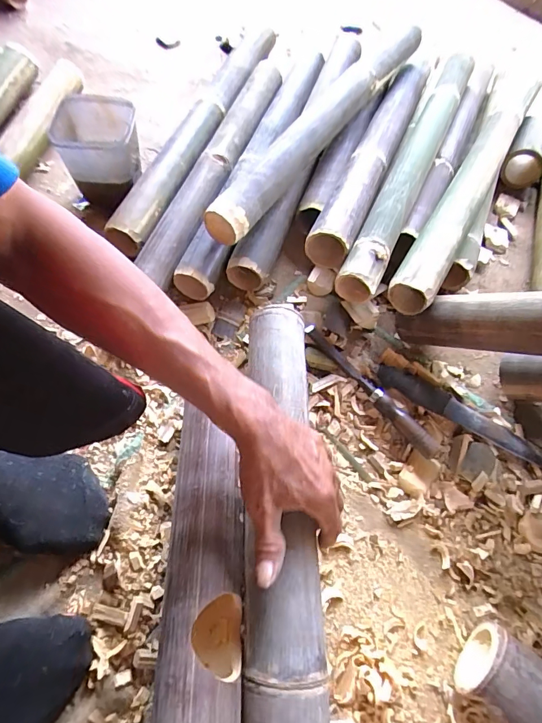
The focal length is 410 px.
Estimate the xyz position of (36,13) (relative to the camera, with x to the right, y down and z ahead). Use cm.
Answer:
(-51.1, -76.0, 89.6)

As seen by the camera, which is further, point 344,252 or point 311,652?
point 344,252

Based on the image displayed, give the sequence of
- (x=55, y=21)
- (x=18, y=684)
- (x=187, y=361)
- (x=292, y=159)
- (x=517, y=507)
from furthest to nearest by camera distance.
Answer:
(x=55, y=21), (x=292, y=159), (x=517, y=507), (x=18, y=684), (x=187, y=361)

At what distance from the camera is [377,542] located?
48.7cm

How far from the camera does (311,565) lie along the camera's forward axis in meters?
0.389

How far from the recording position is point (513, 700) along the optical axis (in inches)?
14.77

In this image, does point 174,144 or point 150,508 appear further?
point 174,144

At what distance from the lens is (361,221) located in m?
0.576

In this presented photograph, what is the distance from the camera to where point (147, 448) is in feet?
1.689

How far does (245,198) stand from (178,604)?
477mm

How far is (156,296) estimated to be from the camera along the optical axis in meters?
0.346

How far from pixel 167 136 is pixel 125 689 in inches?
31.28

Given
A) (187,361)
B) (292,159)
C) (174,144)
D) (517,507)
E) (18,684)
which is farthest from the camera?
(174,144)

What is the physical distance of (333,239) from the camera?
546 millimetres

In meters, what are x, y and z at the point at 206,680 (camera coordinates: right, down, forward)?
(-0.051, 0.256, 0.329)

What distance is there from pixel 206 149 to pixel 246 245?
0.636 ft

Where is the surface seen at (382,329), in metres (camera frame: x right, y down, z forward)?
(0.169, -0.048, 0.621)

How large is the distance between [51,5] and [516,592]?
1372 millimetres

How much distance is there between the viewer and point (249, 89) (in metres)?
0.757

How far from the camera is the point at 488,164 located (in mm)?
635

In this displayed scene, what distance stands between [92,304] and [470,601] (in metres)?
0.507

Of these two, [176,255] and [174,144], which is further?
[174,144]

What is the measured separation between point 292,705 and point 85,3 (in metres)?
1.360
